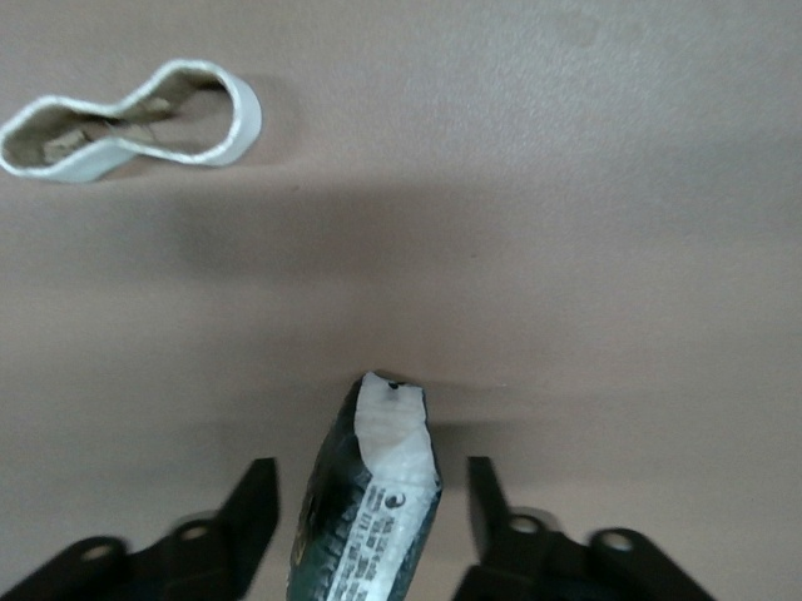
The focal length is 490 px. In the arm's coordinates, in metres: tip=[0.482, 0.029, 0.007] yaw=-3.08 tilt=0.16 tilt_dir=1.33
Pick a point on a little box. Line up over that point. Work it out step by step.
Little box: at (364, 520)
Going straight down, the gripper lands at: (372, 478)
Error right in the picture ≈ 0.003 m
Error up in the picture ≈ 0.018 m (as if seen from straight overhead; perspective puts the point's pixel below the landing spot)
Picture right, in the arm's axes = (cos(yaw), sin(yaw)) = (cos(-3.08), sin(-3.08)) = (-0.998, -0.062)
Picture up, in the arm's axes = (-sin(yaw), cos(yaw)) = (0.062, -0.998)
Move = error right × picture right + error up × picture up = 0.003 × (-0.998, -0.062) + 0.018 × (0.062, -0.998) = (-0.002, -0.018) m
New position = tip + move = (0.482, 0.029) + (-0.002, -0.018) = (0.480, 0.011) m
Length of the move = √((-0.002)² + (-0.018)²) = 0.018 m
Already lined up (within 0.02 m)? 0.018 < 0.02, so yes
